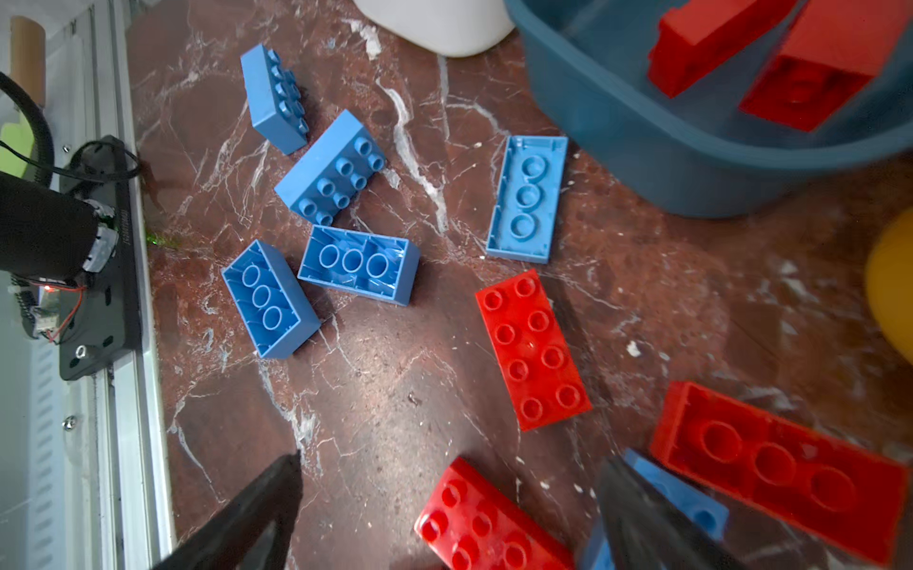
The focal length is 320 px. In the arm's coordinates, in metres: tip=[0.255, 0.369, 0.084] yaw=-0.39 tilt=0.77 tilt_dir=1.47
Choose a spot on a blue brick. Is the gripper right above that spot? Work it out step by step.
Blue brick: at (521, 230)
Going straight down, the gripper lands at: (481, 431)
Offset right in the image: about 0.027 m
Offset up in the image: about 0.095 m
Image right, in the arm's axes = (cos(yaw), sin(yaw)) = (cos(-0.39), sin(-0.39)) = (0.925, -0.380)
Image up, in the arm's axes = (-sin(yaw), cos(yaw)) = (0.380, 0.925)
Move = offset right * image right + offset up * image up = 0.027 * (0.925, -0.380) + 0.095 * (0.380, 0.925) = (0.061, 0.078) m
Goal = tip + move = (0.255, 0.369) + (0.061, 0.078) = (0.316, 0.447) m
Length of the move = sqrt(0.061^2 + 0.078^2) = 0.099 m
Lined up (within 0.02 m)? 0.099 >= 0.02, so no
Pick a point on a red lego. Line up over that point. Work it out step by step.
Red lego: at (543, 383)
Going straight down, the gripper lands at: (481, 431)
Offset right in the image: about 0.032 m
Offset up in the image: about 0.022 m
Image right, in the arm's axes = (cos(yaw), sin(yaw)) = (cos(-0.39), sin(-0.39)) = (0.925, -0.380)
Image up, in the arm's axes = (-sin(yaw), cos(yaw)) = (0.380, 0.925)
Move = offset right * image right + offset up * image up = 0.032 * (0.925, -0.380) + 0.022 * (0.380, 0.925) = (0.038, 0.008) m
Goal = tip + move = (0.255, 0.369) + (0.038, 0.008) = (0.293, 0.377) m
Length of the move = sqrt(0.038^2 + 0.008^2) = 0.039 m
Lined up to begin with (within 0.02 m)? 0.039 >= 0.02, so no
